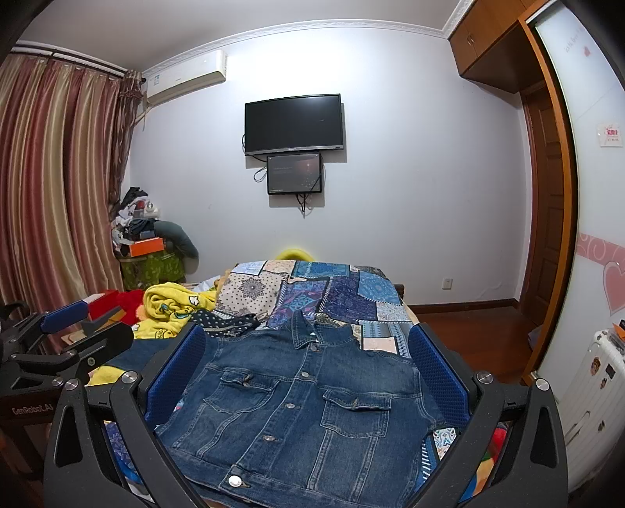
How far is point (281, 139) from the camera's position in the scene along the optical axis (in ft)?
5.096

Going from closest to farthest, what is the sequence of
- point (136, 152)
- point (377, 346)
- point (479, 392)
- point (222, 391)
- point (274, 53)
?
1. point (479, 392)
2. point (222, 391)
3. point (377, 346)
4. point (274, 53)
5. point (136, 152)

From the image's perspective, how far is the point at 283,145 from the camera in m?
1.562

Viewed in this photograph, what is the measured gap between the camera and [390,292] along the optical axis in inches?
39.36

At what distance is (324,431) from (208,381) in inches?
11.27

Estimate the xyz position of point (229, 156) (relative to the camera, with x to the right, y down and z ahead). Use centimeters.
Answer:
(-58.2, -79.5, 169.8)

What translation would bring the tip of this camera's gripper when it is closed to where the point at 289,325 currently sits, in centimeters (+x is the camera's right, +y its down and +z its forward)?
(-3.8, 13.6, 48.5)

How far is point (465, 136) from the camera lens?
1.404m

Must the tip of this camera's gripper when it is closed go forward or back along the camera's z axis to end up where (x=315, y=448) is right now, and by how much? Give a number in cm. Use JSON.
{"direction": "forward", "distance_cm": 13.0}

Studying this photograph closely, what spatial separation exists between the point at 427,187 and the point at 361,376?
1.558 metres

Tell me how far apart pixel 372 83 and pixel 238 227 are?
1547mm

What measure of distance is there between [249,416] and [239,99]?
2.015 metres

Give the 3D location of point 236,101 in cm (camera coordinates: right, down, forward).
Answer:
(-53.3, -125.2, 157.5)

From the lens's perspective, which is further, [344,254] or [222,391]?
[344,254]

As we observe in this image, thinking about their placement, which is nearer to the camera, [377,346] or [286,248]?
[377,346]

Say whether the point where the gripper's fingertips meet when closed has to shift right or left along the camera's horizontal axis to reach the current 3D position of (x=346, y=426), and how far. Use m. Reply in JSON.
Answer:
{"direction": "right", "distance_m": 0.068}

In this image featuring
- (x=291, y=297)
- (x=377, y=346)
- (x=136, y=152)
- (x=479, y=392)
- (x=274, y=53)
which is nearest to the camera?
(x=479, y=392)

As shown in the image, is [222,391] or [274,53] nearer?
[222,391]

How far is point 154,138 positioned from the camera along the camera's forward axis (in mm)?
1722

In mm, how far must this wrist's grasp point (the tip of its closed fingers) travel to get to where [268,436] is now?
275

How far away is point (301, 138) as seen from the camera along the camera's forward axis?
5.030 feet

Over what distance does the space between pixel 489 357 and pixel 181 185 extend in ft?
8.690

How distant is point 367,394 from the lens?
415mm

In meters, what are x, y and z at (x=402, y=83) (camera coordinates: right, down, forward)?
(0.754, -1.351, 1.374)

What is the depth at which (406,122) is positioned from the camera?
4.786 feet

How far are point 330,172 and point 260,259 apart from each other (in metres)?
0.847

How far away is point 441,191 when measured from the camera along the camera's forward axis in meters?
1.552
